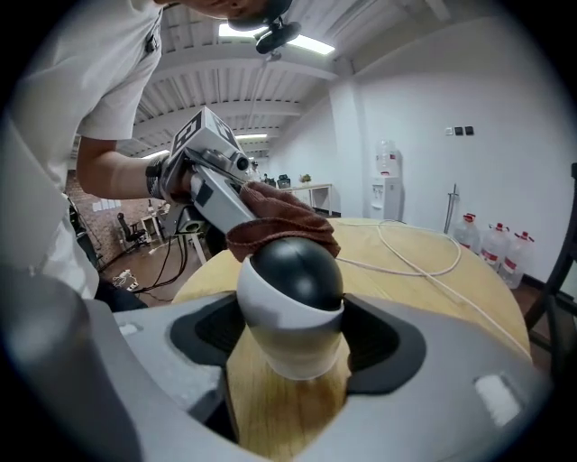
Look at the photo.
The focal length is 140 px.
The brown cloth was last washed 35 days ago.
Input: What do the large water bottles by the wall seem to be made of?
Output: They seem to be made of clear plastic.
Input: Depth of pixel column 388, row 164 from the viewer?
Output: Approximately 131 centimetres
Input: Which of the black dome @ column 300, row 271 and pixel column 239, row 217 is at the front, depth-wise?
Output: The black dome @ column 300, row 271
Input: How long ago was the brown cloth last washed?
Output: 35 days ago
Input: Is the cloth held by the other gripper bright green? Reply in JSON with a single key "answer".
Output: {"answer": "no"}
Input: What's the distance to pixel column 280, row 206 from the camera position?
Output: Approximately 11 centimetres
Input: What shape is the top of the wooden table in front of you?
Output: The tabletop is round.
